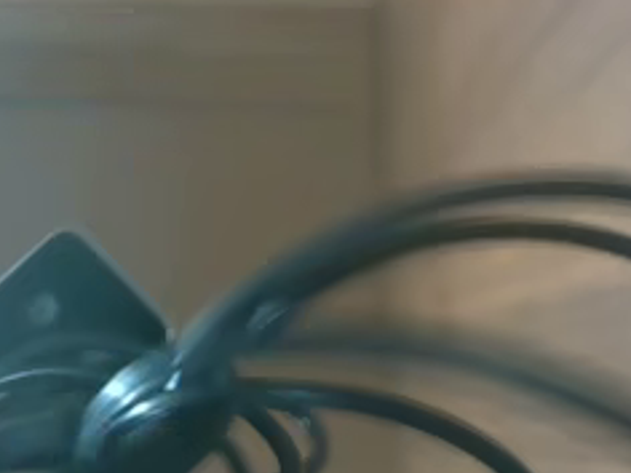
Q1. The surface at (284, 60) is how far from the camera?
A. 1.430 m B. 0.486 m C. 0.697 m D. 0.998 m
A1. D

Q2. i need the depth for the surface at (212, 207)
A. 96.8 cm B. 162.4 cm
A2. A

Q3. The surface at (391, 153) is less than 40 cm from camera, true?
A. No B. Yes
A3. A

